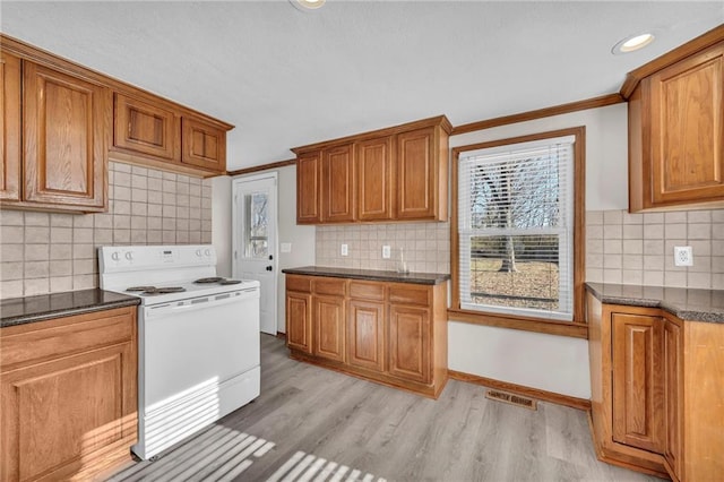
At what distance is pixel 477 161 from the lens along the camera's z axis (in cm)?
275

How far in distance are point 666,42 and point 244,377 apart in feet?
10.9

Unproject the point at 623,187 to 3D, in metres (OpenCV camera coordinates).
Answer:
(1.90, -0.39, 2.21)

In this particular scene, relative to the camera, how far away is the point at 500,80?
199 cm

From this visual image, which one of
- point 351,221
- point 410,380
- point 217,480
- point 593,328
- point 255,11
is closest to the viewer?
point 255,11

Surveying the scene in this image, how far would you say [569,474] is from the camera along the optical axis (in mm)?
1660

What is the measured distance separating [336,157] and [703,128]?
258 cm

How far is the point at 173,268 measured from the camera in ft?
8.13

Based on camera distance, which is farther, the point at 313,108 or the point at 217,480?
the point at 313,108

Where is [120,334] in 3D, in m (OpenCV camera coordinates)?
(-1.36, 0.52, 1.71)

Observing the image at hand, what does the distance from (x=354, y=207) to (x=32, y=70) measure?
2275 millimetres

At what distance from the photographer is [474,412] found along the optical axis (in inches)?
89.1

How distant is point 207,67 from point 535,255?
2723 millimetres

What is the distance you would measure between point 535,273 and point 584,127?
3.88 feet

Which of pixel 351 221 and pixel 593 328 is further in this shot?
pixel 351 221

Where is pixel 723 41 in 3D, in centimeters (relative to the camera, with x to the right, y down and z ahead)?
(181, -100, 152)

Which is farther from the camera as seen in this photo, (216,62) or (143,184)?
(143,184)

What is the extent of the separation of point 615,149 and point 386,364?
8.00 feet

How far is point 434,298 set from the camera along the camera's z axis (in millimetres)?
2479

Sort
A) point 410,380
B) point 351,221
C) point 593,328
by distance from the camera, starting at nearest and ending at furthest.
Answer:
point 593,328 < point 410,380 < point 351,221

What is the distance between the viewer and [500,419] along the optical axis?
7.12ft

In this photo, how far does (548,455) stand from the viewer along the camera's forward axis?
71.2 inches

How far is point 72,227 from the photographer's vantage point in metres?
2.04
